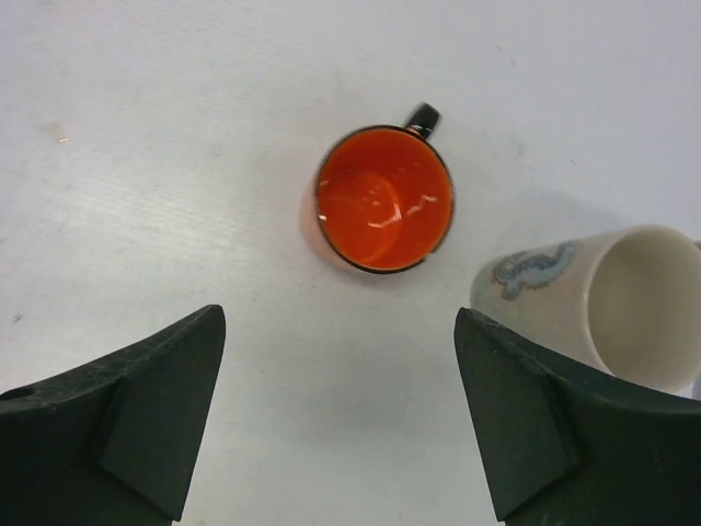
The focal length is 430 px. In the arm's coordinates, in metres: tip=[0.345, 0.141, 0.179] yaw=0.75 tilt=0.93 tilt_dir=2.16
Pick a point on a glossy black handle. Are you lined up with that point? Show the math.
Glossy black handle: at (424, 119)
Where the gripper would land if lowered straight down: (291, 296)
Error right in the picture ≈ 0.078 m
Error up in the picture ≈ 0.116 m
Picture right, in the arm's axes = (cos(yaw), sin(yaw)) = (cos(0.75), sin(0.75)) = (0.732, 0.682)
Picture up, in the arm's axes = (-sin(yaw), cos(yaw)) = (-0.682, 0.732)
Move = error right × picture right + error up × picture up = 0.078 × (0.732, 0.682) + 0.116 × (-0.682, 0.732) = (-0.022, 0.138) m
Goal = tip + move = (0.345, 0.141) + (-0.022, 0.138) = (0.323, 0.279) m
Length of the move = √((-0.022)² + 0.138²) = 0.140 m
Lined up (within 0.02 m)? 0.140 ≥ 0.02, so no
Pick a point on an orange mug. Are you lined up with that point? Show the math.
Orange mug: at (378, 203)
Where the gripper would land if lowered straight down: (291, 296)
Error right in the picture ≈ 0.066 m
Error up in the picture ≈ 0.072 m
Picture right, in the arm's axes = (cos(yaw), sin(yaw)) = (cos(0.75), sin(0.75)) = (0.732, 0.682)
Picture up, in the arm's axes = (-sin(yaw), cos(yaw)) = (-0.682, 0.732)
Move = error right × picture right + error up × picture up = 0.066 × (0.732, 0.682) + 0.072 × (-0.682, 0.732) = (-0.001, 0.098) m
Goal = tip + move = (0.345, 0.141) + (-0.001, 0.098) = (0.344, 0.239) m
Length of the move = √((-0.001)² + 0.098²) = 0.098 m
Lined up (within 0.02 m)? 0.098 ≥ 0.02, so no
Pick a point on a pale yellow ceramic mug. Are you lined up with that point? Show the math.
Pale yellow ceramic mug: at (609, 300)
Where the gripper would land if lowered straight down: (291, 296)
Error right in the picture ≈ 0.217 m
Error up in the picture ≈ -0.001 m
Picture right, in the arm's axes = (cos(yaw), sin(yaw)) = (cos(0.75), sin(0.75)) = (0.732, 0.682)
Picture up, in the arm's axes = (-sin(yaw), cos(yaw)) = (-0.682, 0.732)
Move = error right × picture right + error up × picture up = 0.217 × (0.732, 0.682) + (-0.001) × (-0.682, 0.732) = (0.160, 0.147) m
Goal = tip + move = (0.345, 0.141) + (0.160, 0.147) = (0.505, 0.288) m
Length of the move = √(0.160² + 0.147²) = 0.217 m
Lined up (within 0.02 m)? 0.217 ≥ 0.02, so no
